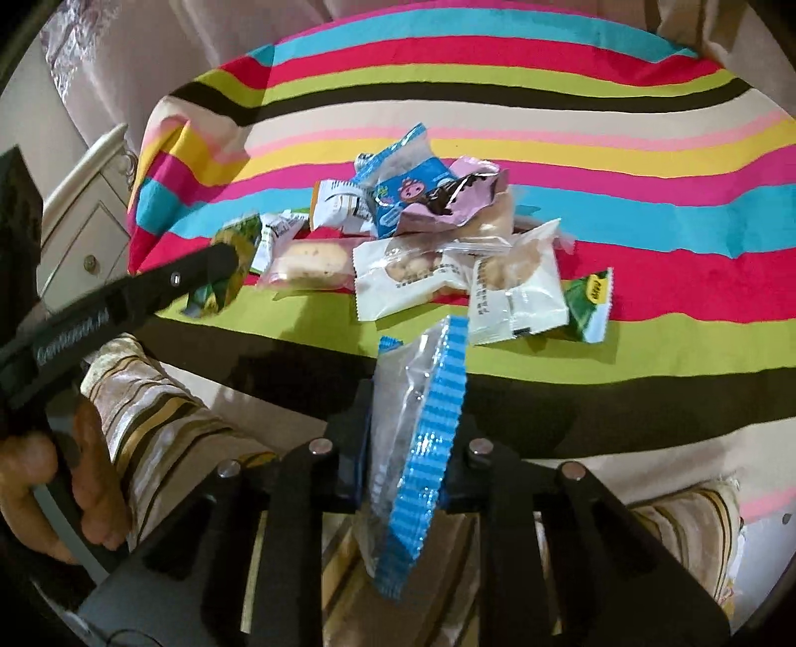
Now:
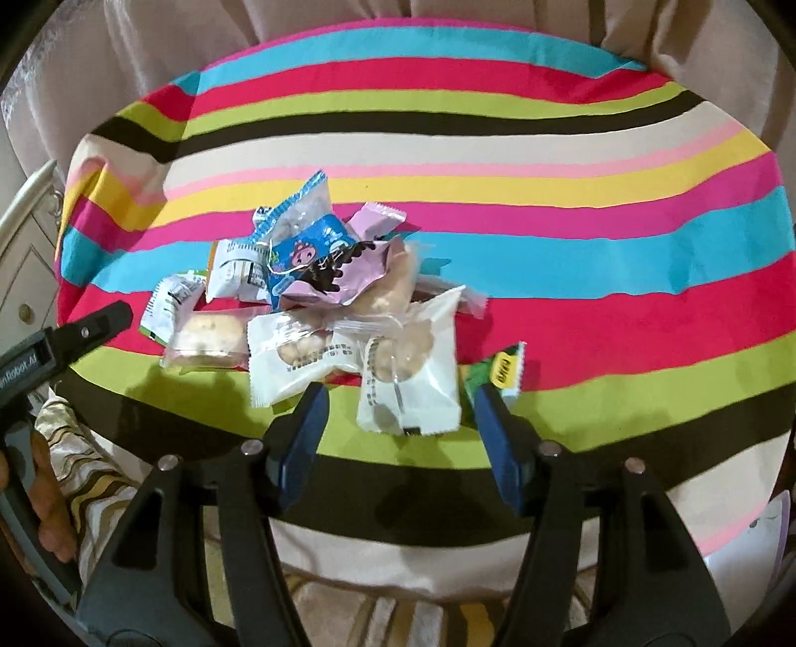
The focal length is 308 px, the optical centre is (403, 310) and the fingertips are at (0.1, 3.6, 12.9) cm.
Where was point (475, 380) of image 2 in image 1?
[575, 293]
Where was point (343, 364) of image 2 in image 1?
[453, 280]
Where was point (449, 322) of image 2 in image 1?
[550, 246]
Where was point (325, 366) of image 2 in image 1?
[435, 281]
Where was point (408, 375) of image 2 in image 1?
[519, 282]
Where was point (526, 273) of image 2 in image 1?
[605, 223]
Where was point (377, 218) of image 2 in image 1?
[474, 167]
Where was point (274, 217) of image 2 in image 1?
[376, 162]
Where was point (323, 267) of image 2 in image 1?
[434, 197]
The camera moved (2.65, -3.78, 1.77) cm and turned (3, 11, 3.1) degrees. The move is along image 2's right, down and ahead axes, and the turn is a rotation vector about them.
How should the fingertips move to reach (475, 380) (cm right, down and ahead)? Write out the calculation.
Match in image 1: (575, 293)
Lens distortion: noticeable, but triangulation still works here
Without the rotation = (575, 293) rotated by (-3, -11, -3.1) degrees = (503, 303)
Shift in y = 303 - 380 = -77 px
Pixels from centre = 303 - 310 = -7 px
Depth = (focal length × move down - pixels from centre × move ahead) / shift = (308 × (-3.78) - (-7) × 1.77) / (-77) = (-1164.24 - (-12.39)) / (-77) = -1151.85 / (-77) = 15.0 cm
Right of the camera ≈ 3.7 cm
Down from the camera ≈ 3.5 cm
From the fingertips = (right, down, depth) - fingertips = (3.7, 3.5, 15.0) - (0.1, 3.6, 12.9) = (3.6, -0.1, 2.1) cm
Between the fingers? no
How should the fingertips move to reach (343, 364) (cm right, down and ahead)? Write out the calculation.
Match in image 1: (453, 280)
Lens distortion: small
Without the rotation = (453, 280) rotated by (-3, -11, -3.1) degrees = (392, 295)
Shift in y = 295 - 364 = -69 px
Pixels from centre = 295 - 310 = -15 px
Depth = (focal length × move down - pixels from centre × move ahead) / shift = (308 × (-3.78) - (-15) × 1.77) / (-69) = (-1164.24 - (-26.55)) / (-69) = -1137.69 / (-69) = 16.5 cm
Right of the camera = (x - centre x) × depth / focal length = (343 - 403) × 16.5 / 308 = -3.2 cm
Down from the camera = (y - centre y) × depth / focal length = (364 - 310) × 16.5 / 308 = 2.9 cm
From the fingertips = (right, down, depth) - fingertips = (-3.2, 2.9, 16.5) - (0.1, 3.6, 12.9) = (-3.3, -0.7, 3.6) cm
Between the fingers? no
